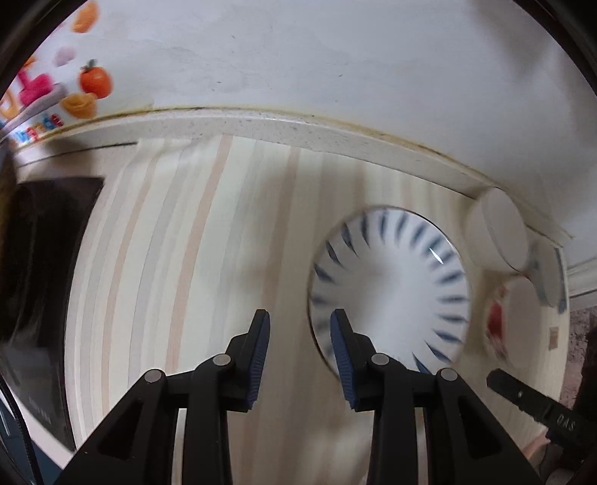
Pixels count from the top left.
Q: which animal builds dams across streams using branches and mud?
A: beavers build dams like that.
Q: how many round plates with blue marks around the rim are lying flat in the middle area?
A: there's just one.
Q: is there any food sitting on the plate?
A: no, the plate is empty.
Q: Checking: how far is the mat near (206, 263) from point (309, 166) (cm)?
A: 15.3
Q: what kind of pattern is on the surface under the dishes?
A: pale stripes
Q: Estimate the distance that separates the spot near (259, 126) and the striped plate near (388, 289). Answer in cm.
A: 22.2
